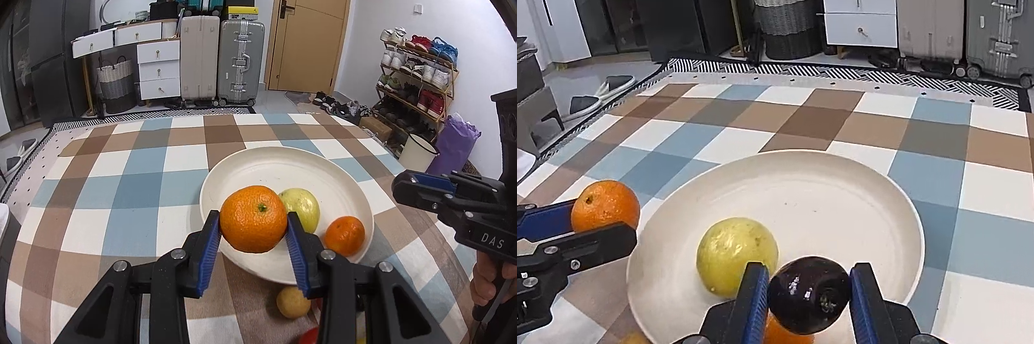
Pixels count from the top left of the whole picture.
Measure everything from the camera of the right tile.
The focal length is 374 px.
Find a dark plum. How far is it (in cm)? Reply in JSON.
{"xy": [807, 295], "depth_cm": 11.5}
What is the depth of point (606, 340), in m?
0.230
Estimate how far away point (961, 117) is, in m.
0.409
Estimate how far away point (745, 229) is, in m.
0.230
